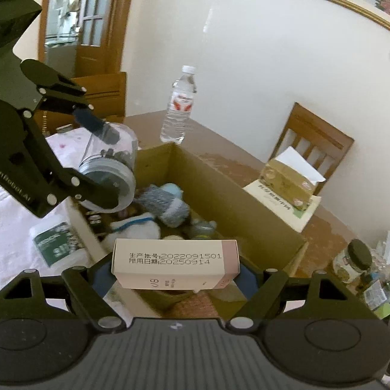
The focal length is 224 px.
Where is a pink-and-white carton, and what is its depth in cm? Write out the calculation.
Position in the image: (175, 263)
Edges: (111, 264), (239, 265)
Size in pixels = √((239 - 111)² + (265 - 264)²) = 128 px
True size ≈ 7.0 cm
Distance from the camera = focal length × true size / size in pixels = 224 × 7.0 / 128 = 12.2 cm
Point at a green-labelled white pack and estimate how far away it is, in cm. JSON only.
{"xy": [56, 241], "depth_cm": 26.8}
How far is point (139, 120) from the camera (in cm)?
67.2
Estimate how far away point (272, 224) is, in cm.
30.2
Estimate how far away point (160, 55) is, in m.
1.477
